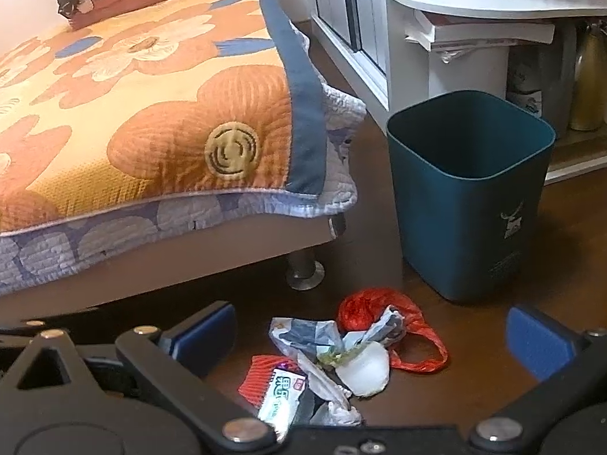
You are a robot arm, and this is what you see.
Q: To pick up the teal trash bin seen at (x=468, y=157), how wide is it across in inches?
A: Around 9.1 inches across.
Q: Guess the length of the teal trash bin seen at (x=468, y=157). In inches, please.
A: My estimate is 13.2 inches.
